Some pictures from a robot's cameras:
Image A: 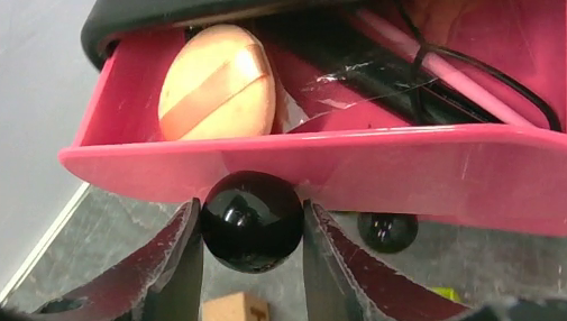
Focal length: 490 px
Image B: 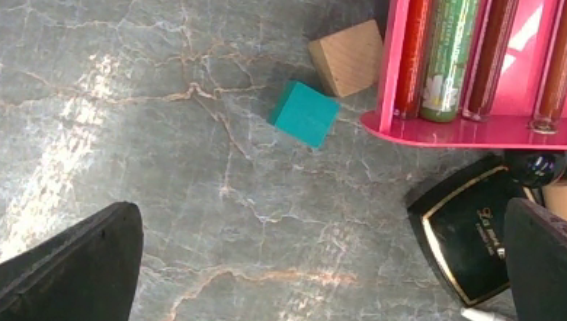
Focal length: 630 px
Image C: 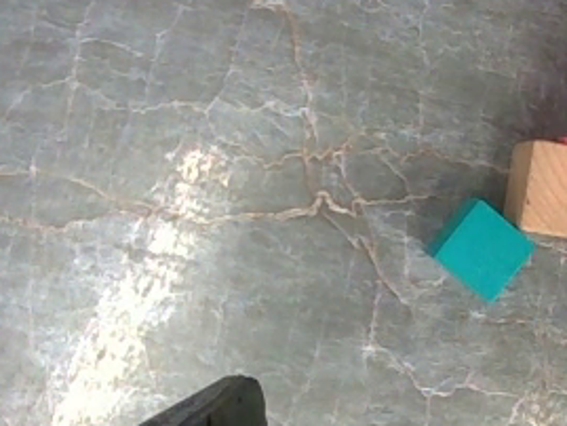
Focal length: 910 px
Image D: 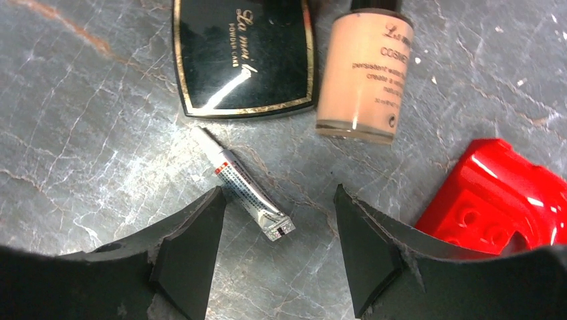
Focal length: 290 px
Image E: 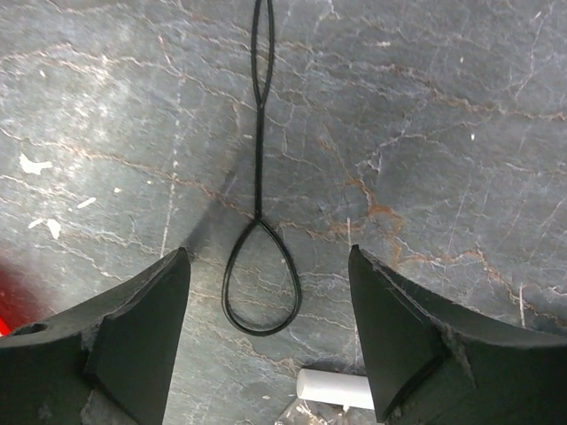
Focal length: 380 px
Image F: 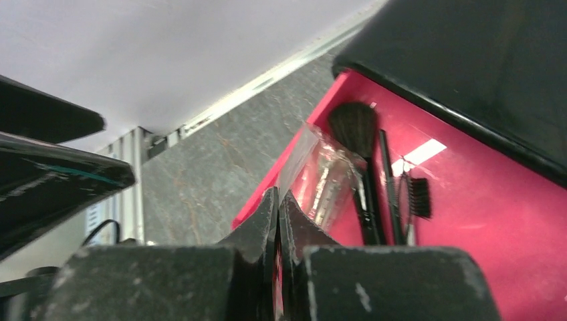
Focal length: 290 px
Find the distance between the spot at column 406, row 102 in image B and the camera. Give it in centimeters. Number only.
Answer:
28.5
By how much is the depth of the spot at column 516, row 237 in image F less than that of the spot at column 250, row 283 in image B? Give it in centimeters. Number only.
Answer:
18.7
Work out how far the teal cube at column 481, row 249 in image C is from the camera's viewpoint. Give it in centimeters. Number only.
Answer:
29.1
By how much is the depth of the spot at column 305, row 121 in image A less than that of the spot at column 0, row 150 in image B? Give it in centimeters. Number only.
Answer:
12.9
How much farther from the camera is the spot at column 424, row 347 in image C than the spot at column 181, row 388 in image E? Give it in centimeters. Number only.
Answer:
13.9
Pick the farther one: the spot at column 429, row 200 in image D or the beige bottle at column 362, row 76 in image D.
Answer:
spot at column 429, row 200 in image D
